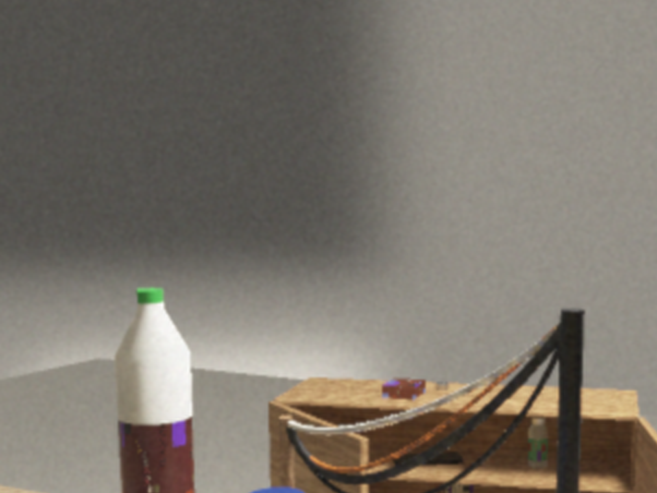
The bottle at column 156, row 426 is it farther from camera than the surface at column 317, row 489?
no
The surface at column 599, row 393 is it farther from camera than the surface at column 138, row 365?
yes
The surface at column 404, row 476 is it farther from camera than the surface at column 162, row 395?
yes
The surface at column 153, row 422 is it farther from camera than the surface at column 385, row 389?
no
What is the true 3D distance from the surface at column 599, row 393 to the bottle at column 156, row 426? No need to be exact. Reply in plain English.
I get 121 cm.
